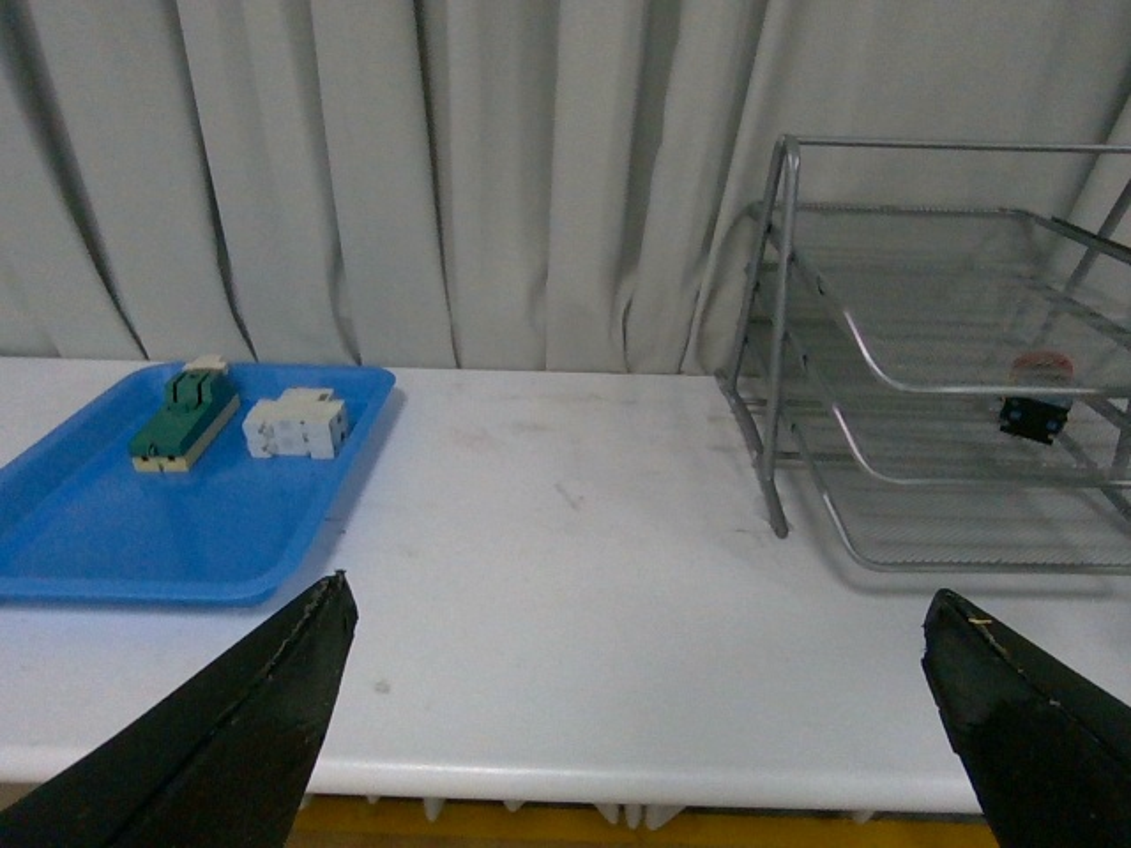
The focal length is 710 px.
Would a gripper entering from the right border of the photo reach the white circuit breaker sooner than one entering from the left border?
no
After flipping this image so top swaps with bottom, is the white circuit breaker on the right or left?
left
